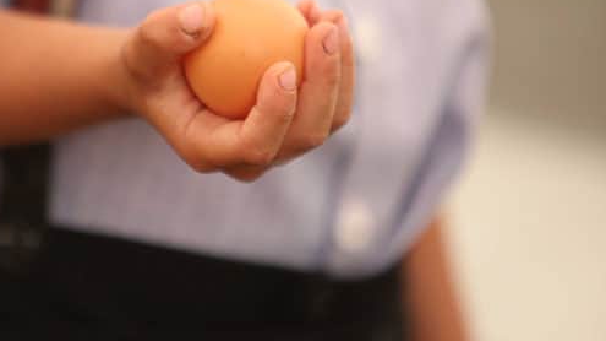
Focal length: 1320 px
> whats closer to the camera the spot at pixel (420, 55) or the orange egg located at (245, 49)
The orange egg located at (245, 49).
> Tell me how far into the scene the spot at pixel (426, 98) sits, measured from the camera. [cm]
Roughly 70.2 cm.
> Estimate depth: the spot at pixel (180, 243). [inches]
Roughly 25.3 in.
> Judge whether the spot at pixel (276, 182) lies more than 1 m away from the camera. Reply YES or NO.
NO.
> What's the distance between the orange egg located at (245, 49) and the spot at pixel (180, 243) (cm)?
Roughly 18.4 cm.
